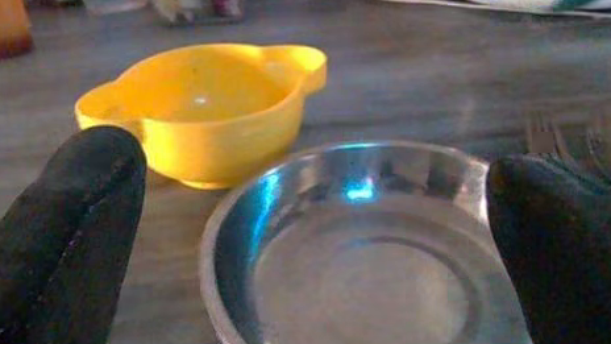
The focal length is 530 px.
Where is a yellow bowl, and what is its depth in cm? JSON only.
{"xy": [224, 132], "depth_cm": 25.1}
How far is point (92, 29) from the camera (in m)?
0.528
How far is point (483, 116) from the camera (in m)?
0.350
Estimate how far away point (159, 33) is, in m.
0.512
